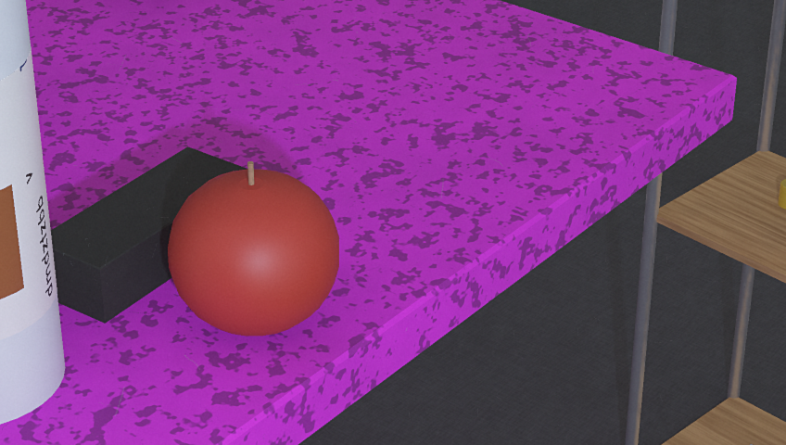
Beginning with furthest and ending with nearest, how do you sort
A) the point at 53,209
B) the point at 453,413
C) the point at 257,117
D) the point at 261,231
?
1. the point at 453,413
2. the point at 257,117
3. the point at 53,209
4. the point at 261,231

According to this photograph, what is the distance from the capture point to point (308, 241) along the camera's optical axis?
0.782 m

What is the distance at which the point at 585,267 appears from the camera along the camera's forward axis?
2.232 meters

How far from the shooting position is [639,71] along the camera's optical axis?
3.386 ft

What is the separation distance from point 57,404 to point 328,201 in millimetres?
195

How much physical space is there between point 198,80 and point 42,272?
0.957 ft

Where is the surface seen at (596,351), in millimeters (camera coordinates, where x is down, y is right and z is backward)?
(144, 226, -2084)

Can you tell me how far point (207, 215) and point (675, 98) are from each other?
0.326 metres

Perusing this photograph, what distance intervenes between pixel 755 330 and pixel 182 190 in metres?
1.363

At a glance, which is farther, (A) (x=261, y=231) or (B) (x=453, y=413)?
(B) (x=453, y=413)

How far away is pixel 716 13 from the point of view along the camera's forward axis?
2.839m

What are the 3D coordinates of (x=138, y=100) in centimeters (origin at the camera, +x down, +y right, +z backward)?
(-6.5, -13.6, -100.1)

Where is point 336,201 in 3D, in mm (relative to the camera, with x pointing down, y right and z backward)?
(-10, -27, -912)

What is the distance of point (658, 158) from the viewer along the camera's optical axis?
0.985 meters

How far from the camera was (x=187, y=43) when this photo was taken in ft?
3.481

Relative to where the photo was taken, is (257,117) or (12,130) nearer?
(12,130)

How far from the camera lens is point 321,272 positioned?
78.8cm

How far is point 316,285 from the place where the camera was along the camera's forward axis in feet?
2.589

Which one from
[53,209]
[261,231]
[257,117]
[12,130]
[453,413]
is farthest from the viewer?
[453,413]

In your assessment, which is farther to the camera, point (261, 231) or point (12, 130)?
point (261, 231)

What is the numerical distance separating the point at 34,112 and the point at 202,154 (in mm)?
176

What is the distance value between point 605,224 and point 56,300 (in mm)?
1596

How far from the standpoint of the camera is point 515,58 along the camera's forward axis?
1045mm
